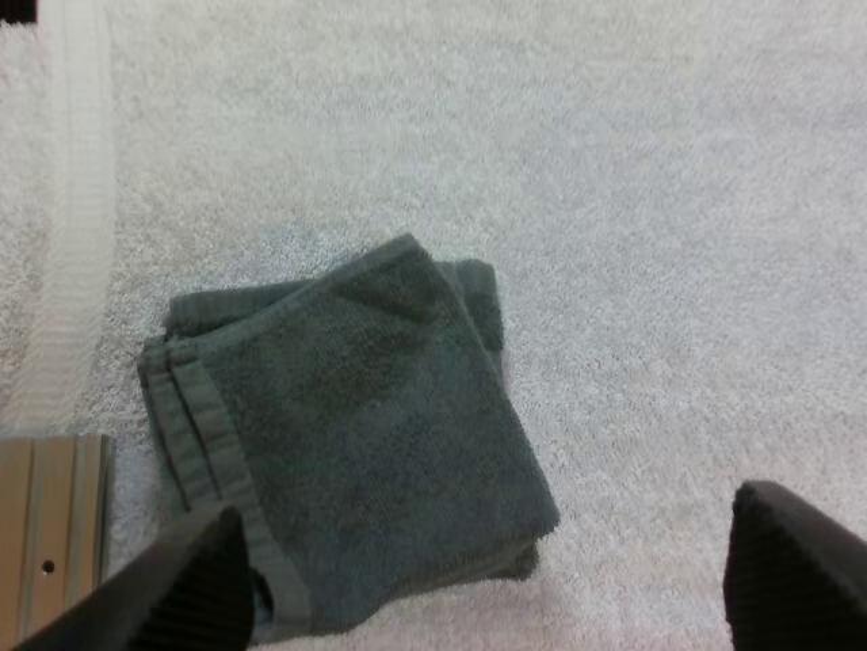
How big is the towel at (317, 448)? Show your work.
Actual span: about 14.4 cm
Opposite edges: (176, 487), (506, 396)
Span in pixels = sqrt((506 - 176)^2 + (487 - 396)^2) = 342 px
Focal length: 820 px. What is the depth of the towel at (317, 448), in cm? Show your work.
Distance from the camera = focal length * actual span / span in pixels = 820 * 14.4 / 342 = 34.5 cm
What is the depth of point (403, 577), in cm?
32.0
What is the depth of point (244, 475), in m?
0.346
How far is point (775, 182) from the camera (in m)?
0.448
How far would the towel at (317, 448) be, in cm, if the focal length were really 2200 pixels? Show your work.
Distance from the camera = focal length * actual span / span in pixels = 2200 * 14.4 / 342 = 92.6 cm
